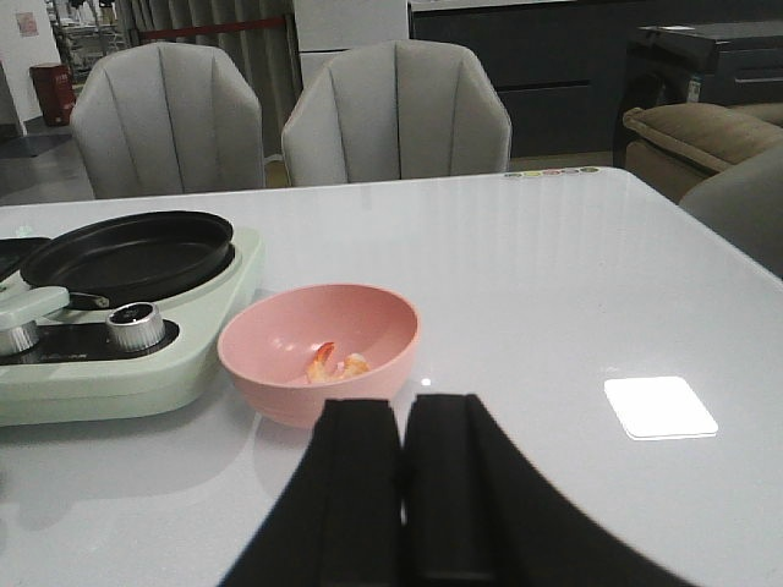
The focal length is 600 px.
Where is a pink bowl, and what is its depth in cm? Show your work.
Position in the image: (267, 347)
Edge pixels: (234, 381), (416, 316)
Size in pixels = sqrt((416 - 234)**2 + (381 - 316)**2) = 193 px
Real size ~ 12.7 cm
Distance from the camera = focal length * real size / size in pixels = 600 * 12.7 / 193 = 39.5 cm
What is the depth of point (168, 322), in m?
0.412
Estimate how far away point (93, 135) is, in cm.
157.8
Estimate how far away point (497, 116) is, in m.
1.195
